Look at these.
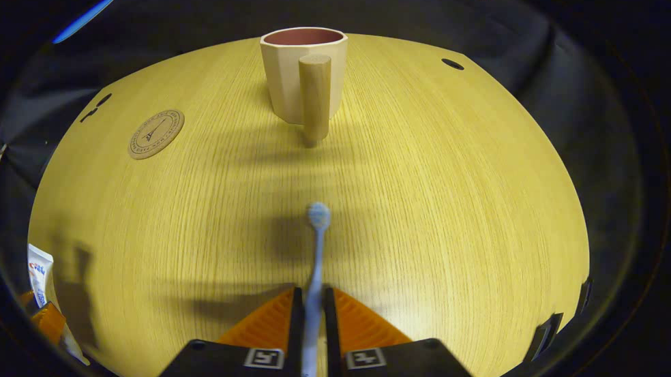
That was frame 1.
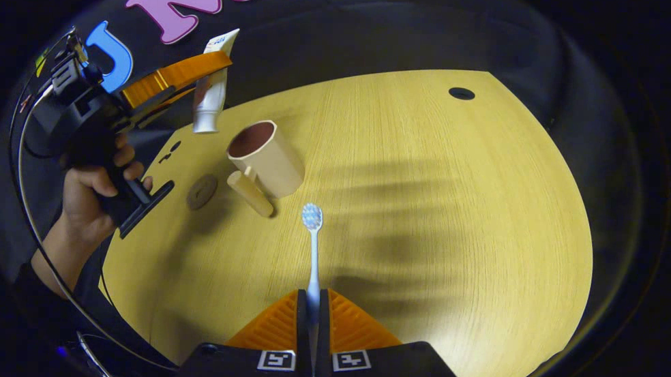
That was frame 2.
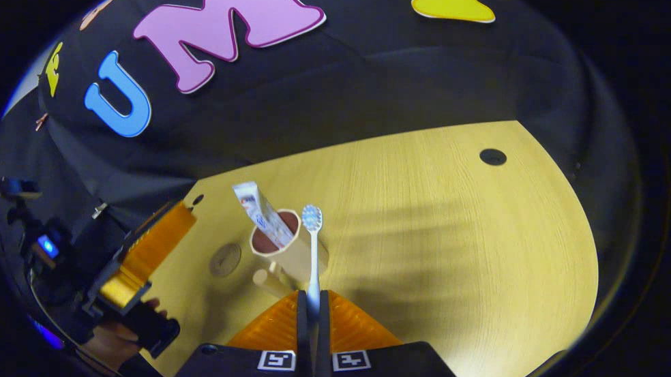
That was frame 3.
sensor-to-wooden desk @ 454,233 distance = 26.2 centimeters
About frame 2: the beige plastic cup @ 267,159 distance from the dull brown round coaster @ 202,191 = 24.3 centimeters
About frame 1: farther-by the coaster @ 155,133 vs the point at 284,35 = 3.3 centimeters
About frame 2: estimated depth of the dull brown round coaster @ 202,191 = 39.9 centimeters
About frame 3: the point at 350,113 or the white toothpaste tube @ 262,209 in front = the white toothpaste tube @ 262,209
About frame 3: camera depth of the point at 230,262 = 37.6 centimeters
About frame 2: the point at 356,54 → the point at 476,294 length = 52.9 centimeters
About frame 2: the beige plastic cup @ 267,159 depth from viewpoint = 26.2 centimeters
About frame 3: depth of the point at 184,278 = 38.0 centimeters
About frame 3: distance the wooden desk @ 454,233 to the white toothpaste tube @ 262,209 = 25.3 centimeters
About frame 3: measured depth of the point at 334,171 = 47.7 centimeters
